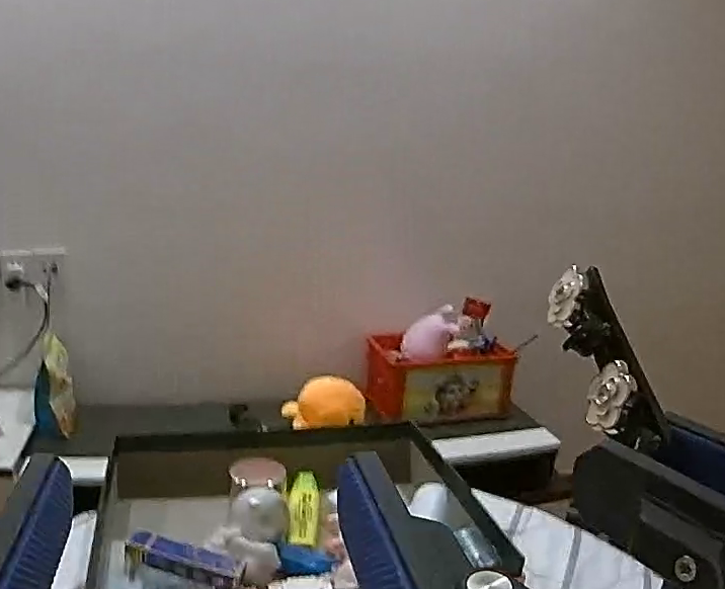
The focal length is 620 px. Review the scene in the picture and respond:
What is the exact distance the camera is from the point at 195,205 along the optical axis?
4.518 feet

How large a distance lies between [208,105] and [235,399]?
2.326 ft

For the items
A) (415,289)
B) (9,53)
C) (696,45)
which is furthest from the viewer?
(696,45)

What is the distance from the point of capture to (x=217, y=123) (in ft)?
4.442

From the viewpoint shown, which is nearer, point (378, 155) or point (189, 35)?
point (189, 35)

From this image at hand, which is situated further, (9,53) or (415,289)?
(415,289)

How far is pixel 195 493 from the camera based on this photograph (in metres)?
0.517

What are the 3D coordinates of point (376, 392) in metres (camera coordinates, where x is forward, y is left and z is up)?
(1.500, -0.037, -0.233)

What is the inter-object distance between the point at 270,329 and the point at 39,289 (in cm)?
55.8

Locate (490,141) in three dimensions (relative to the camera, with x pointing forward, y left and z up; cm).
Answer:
(155.7, -34.2, 38.7)

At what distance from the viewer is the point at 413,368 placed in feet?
4.527

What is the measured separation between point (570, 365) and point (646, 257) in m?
0.409

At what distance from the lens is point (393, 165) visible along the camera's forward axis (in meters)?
1.494

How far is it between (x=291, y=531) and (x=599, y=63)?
1.608 m

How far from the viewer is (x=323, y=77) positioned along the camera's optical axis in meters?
1.403

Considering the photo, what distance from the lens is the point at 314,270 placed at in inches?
58.67

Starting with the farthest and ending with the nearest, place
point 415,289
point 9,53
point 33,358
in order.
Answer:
point 415,289, point 33,358, point 9,53

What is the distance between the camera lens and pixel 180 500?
50.4 cm

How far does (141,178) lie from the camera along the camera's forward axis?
1.328 meters

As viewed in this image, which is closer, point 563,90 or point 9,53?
point 9,53

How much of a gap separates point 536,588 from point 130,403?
1230mm

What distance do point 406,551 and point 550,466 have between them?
1.382 meters

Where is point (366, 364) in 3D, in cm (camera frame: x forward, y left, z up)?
(157.9, -1.1, -17.7)
